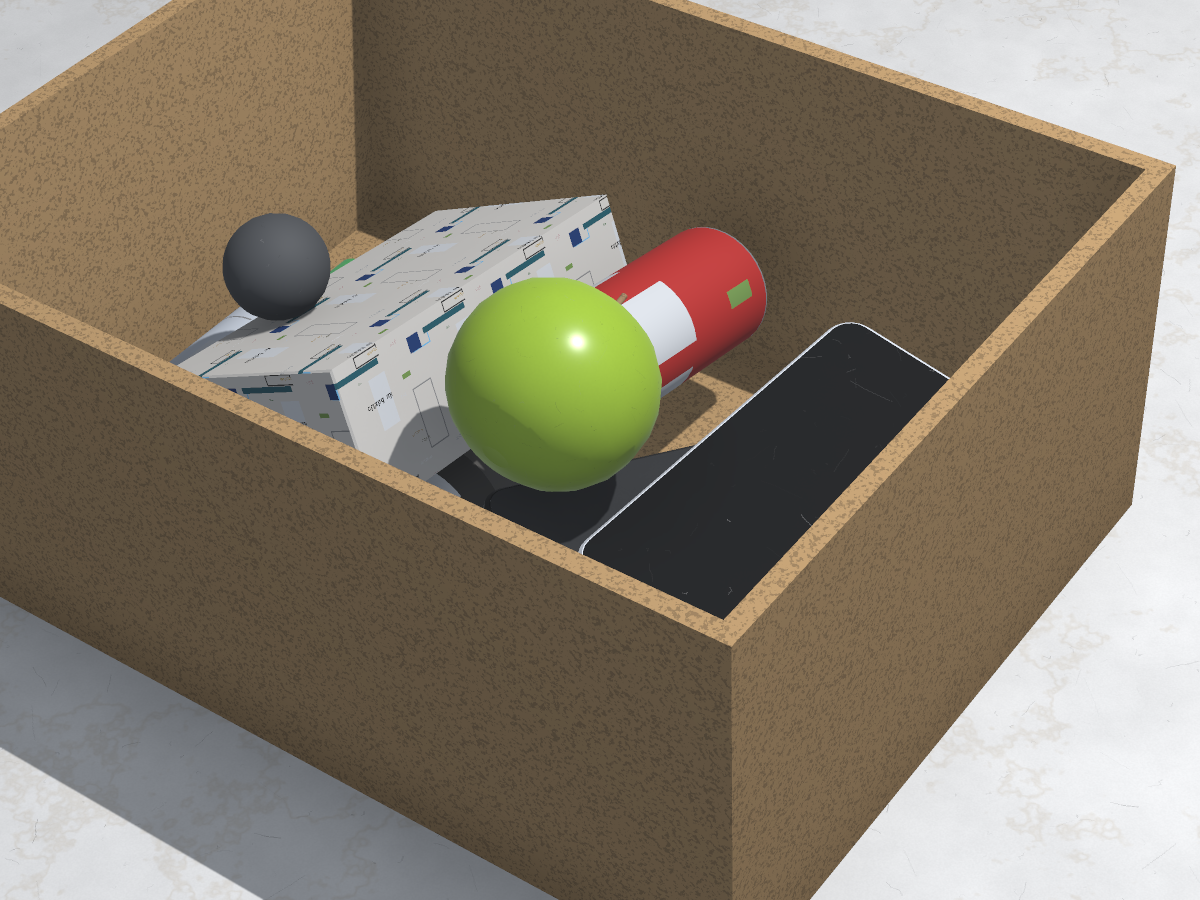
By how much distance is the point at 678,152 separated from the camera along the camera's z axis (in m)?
1.11

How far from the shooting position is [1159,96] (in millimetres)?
1309

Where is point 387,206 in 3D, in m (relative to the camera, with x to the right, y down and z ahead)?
(-0.102, -0.116, 1.253)

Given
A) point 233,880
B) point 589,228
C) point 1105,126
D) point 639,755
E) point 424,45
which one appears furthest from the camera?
point 1105,126

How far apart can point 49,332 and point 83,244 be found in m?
0.17

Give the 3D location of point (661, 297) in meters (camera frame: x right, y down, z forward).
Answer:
(0.025, -0.061, 1.044)

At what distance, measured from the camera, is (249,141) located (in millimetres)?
1151

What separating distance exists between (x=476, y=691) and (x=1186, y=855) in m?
0.27

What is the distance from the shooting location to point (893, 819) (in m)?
0.96

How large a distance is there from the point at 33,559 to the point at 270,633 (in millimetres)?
131

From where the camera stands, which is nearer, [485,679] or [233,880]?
[485,679]

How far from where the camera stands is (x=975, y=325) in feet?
3.50

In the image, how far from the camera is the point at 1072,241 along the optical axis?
3.319 ft

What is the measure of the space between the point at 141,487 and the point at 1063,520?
1.156ft

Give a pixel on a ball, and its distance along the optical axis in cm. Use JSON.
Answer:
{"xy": [276, 266], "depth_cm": 102.4}

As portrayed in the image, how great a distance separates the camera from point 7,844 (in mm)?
967

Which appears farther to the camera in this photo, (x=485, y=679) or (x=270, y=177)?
(x=270, y=177)

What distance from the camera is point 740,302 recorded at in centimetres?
107.9
